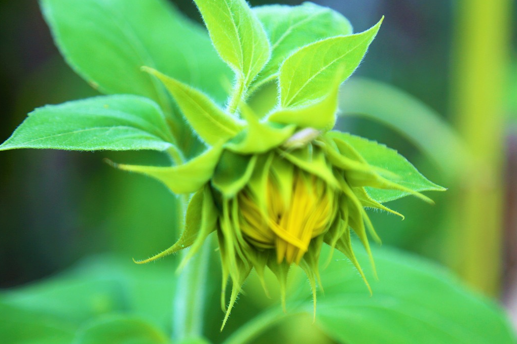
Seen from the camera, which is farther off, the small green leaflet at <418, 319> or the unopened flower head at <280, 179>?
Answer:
The small green leaflet.
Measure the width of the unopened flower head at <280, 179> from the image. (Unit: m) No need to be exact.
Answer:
0.08 m.
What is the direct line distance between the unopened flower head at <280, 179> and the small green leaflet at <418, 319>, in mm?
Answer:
120 mm.
